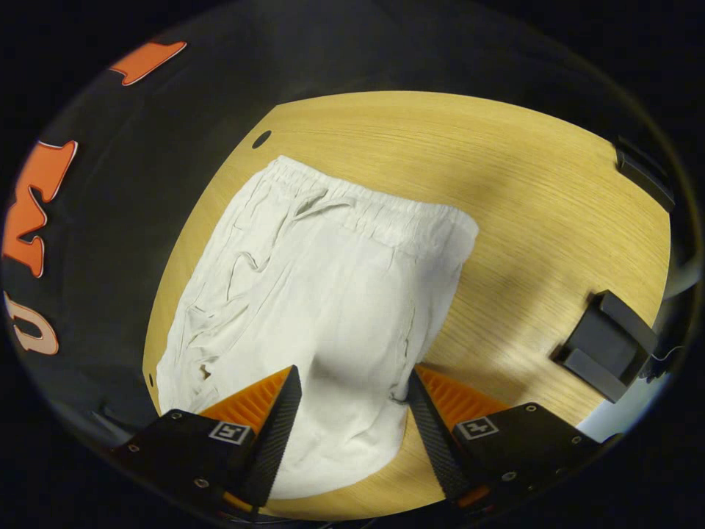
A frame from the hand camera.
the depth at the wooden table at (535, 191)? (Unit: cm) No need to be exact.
Close to 13 cm.
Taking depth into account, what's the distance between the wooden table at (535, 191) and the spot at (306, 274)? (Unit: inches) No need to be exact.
The distance is about 8 in.
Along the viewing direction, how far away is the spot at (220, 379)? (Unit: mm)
About 214 mm.
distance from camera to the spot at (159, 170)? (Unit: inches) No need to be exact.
Roughly 14 in from the viewpoint.
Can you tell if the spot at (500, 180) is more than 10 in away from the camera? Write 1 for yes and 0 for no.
0
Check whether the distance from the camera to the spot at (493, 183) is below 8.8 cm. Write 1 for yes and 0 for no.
0
